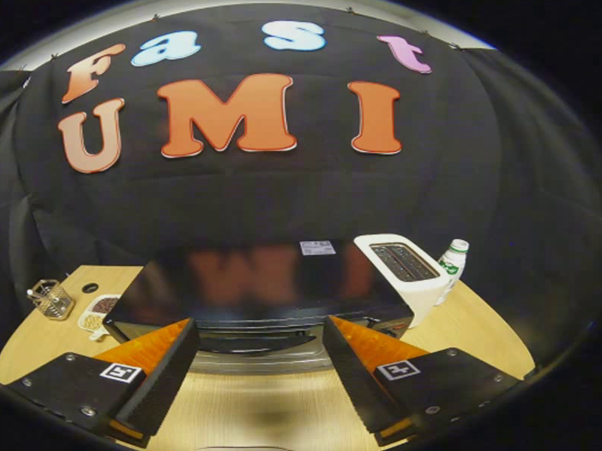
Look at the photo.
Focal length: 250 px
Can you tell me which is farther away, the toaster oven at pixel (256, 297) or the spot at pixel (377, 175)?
spot at pixel (377, 175)
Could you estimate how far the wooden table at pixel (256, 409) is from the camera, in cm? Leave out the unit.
25.7
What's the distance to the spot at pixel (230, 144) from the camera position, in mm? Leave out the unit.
544
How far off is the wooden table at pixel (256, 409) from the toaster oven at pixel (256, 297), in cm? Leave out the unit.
20.9
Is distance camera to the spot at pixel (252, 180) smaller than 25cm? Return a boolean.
false
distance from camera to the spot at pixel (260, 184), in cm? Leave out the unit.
60.3
